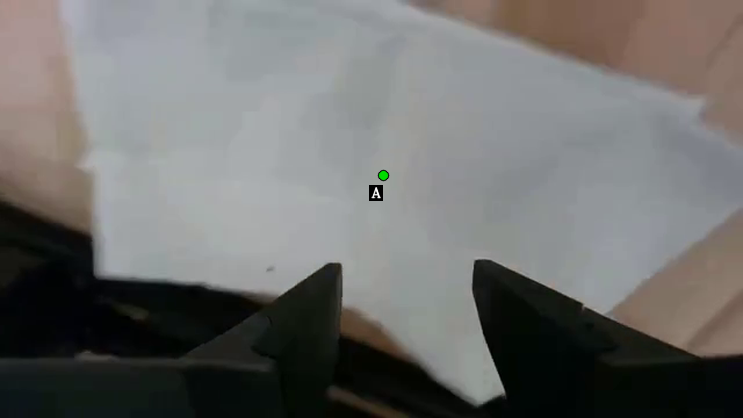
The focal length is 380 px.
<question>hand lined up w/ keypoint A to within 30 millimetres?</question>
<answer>yes</answer>
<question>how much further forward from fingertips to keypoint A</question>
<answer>58 millimetres</answer>
